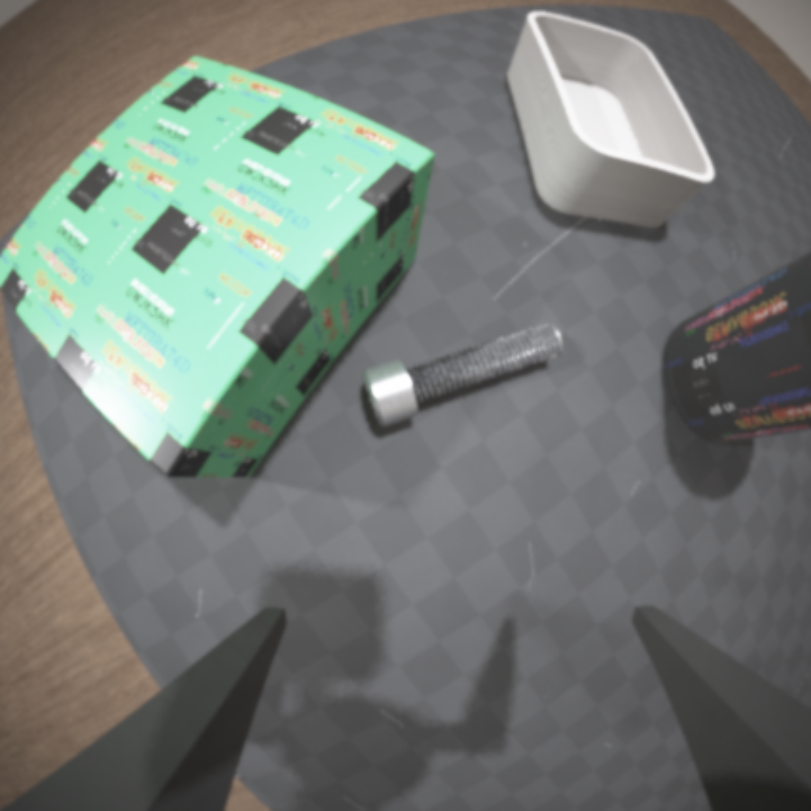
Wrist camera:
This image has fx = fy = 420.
Prompt: Say whether the arm needs to shift left or right to align with the bin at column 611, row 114. Tell me briefly.
Response: Pretty sure it's right.

Prompt: Say whether the arm needs to shift left or right to align with pixel column 283, row 480. Tell me briefly.
Response: Pretty sure it's left.

Prompt: Say whether the arm needs to shift left or right to align with the box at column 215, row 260. Tell me briefly.
Response: Pretty sure it's left.

Prompt: Say whether the arm needs to shift left or right to align with the can. Tell me briefly.
Response: Pretty sure it's right.

